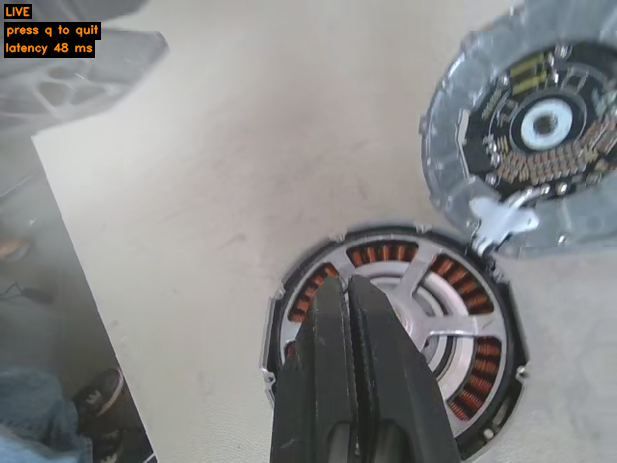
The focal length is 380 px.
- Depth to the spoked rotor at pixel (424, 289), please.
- 11.7 cm
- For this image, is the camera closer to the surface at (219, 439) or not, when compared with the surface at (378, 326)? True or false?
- False
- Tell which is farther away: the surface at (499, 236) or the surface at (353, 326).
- The surface at (499, 236)
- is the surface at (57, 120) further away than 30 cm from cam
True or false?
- False
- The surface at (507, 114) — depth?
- 11.6 cm
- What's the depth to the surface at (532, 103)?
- 11.2 cm
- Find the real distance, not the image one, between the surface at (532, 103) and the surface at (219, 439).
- 15.7 cm
